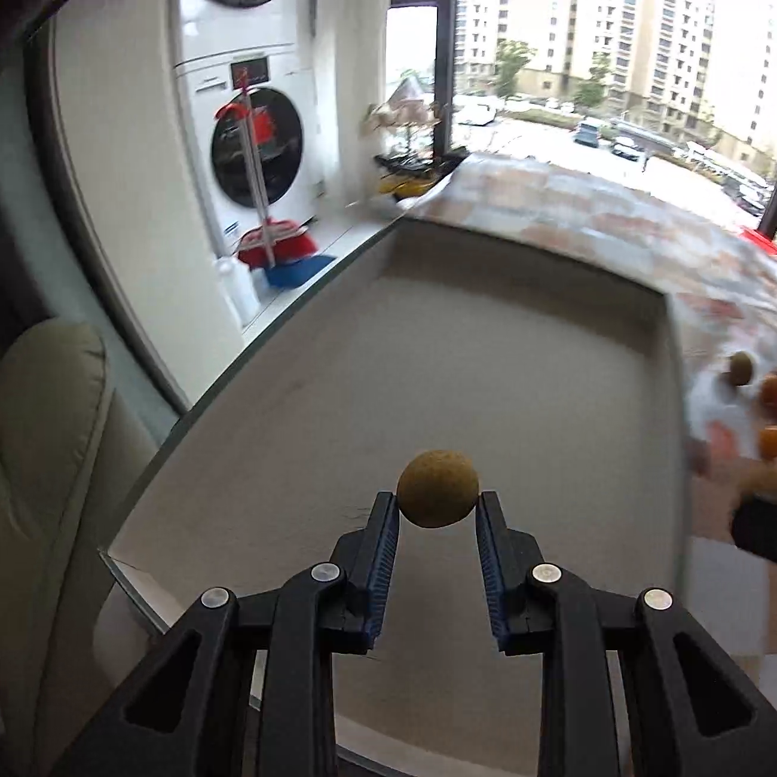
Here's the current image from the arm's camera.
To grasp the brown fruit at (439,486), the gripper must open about 2.6 centimeters.
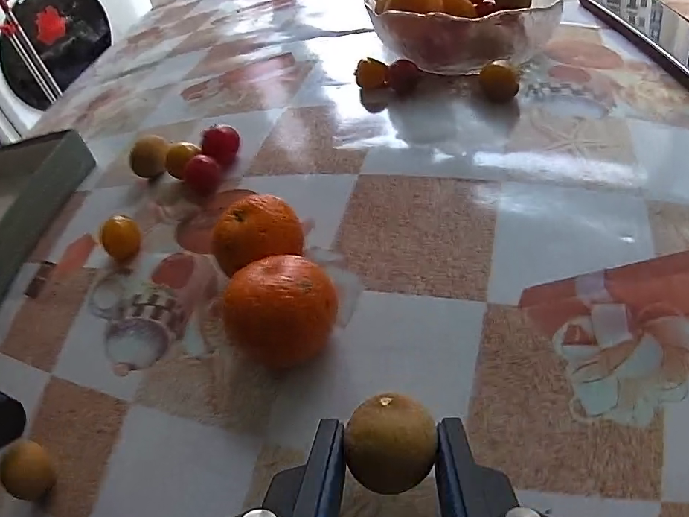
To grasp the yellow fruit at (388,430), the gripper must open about 2.2 centimeters.
